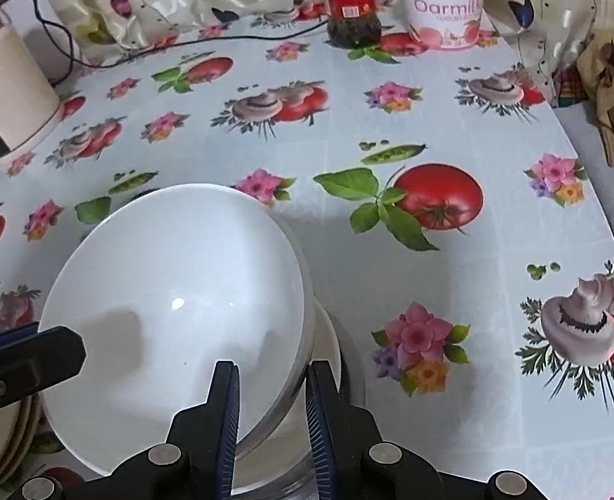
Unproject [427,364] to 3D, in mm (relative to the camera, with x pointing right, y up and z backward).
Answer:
(70, -64, -225)

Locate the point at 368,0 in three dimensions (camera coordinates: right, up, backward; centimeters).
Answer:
(7.5, 28.0, -40.4)

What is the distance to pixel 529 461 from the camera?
179mm

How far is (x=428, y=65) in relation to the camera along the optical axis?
0.40 metres

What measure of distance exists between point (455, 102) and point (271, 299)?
301 mm

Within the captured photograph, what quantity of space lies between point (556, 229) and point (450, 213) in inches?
3.20

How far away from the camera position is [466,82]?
1.233 feet

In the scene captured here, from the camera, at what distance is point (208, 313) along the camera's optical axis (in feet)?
0.56

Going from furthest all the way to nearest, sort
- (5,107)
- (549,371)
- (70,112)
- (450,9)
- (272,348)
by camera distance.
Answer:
(70,112) → (5,107) → (450,9) → (549,371) → (272,348)

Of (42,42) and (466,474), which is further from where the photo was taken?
(42,42)

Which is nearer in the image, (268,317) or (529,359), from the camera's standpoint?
(268,317)

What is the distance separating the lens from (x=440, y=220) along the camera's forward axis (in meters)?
0.28

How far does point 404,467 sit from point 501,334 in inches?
7.06

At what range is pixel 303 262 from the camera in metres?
0.13

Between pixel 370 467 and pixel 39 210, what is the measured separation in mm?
449

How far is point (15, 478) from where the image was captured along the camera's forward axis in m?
0.21

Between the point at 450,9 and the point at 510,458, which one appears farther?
the point at 450,9

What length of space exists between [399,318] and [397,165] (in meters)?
0.13

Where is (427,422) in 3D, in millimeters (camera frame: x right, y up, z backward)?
(67, -92, -205)

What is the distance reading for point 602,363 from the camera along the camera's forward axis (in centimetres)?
19.8

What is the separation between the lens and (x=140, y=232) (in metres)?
0.17

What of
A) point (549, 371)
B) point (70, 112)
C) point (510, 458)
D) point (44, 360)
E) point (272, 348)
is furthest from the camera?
point (70, 112)

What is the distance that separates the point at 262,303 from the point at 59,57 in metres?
0.70
